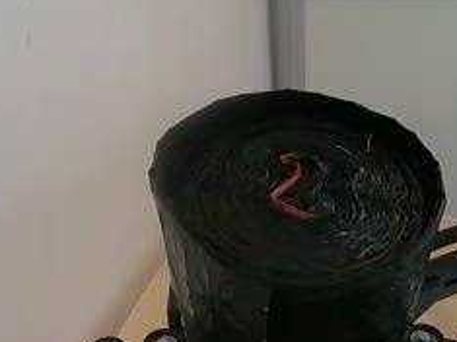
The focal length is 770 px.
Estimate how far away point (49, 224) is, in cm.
46.7
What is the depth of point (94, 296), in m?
0.531
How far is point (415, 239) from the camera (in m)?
0.124
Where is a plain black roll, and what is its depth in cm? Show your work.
Location: (298, 201)
Endpoints: (174, 281), (431, 248)
Size in the image = sqrt((431 - 174)^2 + (281 - 248)^2) = 259 px
Real size ≈ 4.4 cm
Distance = focal length * real size / size in the image = 770 * 4.4 / 259 = 13.1 cm
